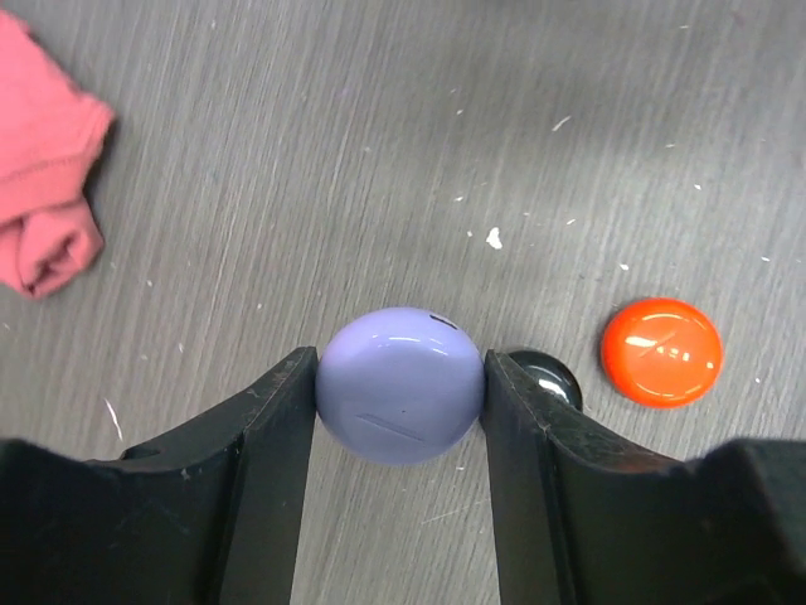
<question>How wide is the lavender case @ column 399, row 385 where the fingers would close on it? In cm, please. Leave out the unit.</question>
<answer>4.6</answer>
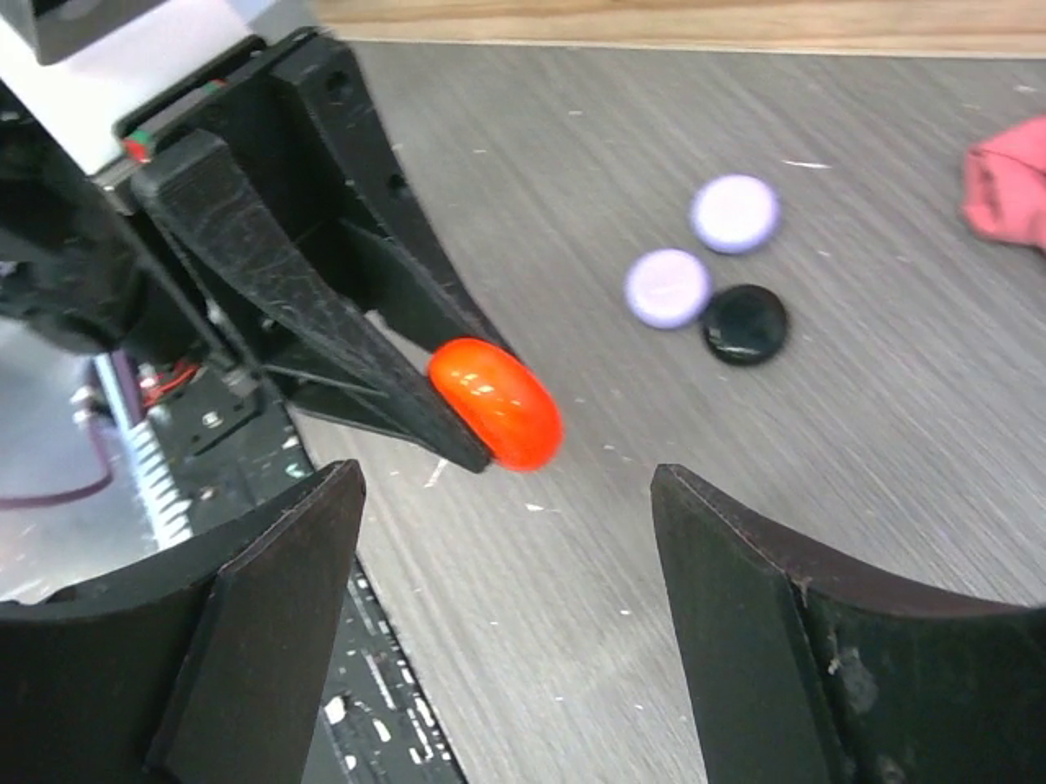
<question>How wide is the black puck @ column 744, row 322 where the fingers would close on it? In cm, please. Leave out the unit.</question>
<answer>4.8</answer>
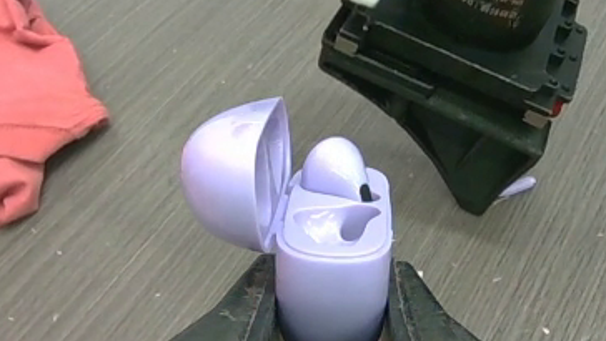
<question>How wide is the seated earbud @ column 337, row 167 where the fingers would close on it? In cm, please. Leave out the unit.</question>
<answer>1.2</answer>
